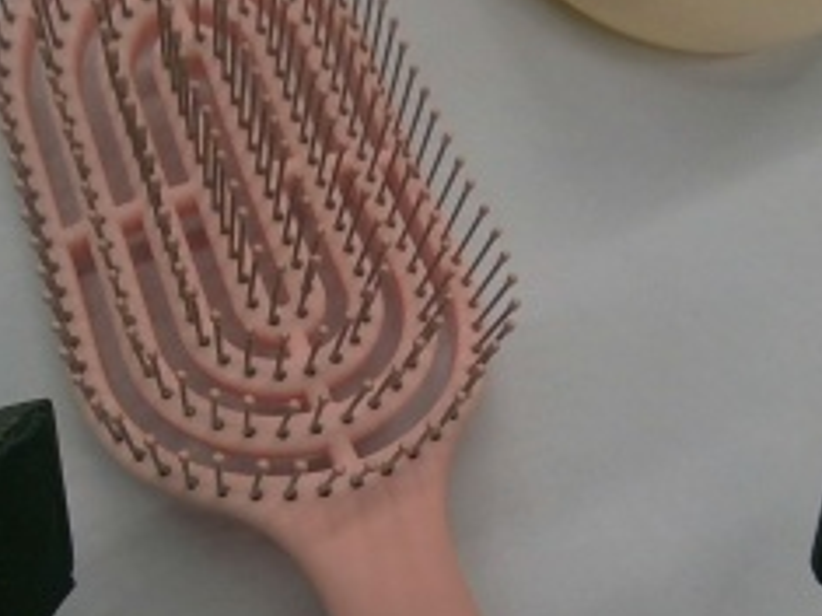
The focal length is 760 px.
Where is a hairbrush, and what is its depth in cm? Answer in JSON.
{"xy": [281, 281], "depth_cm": 13.2}
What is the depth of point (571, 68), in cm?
16.4
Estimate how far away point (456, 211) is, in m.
0.150
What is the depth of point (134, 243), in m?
0.134
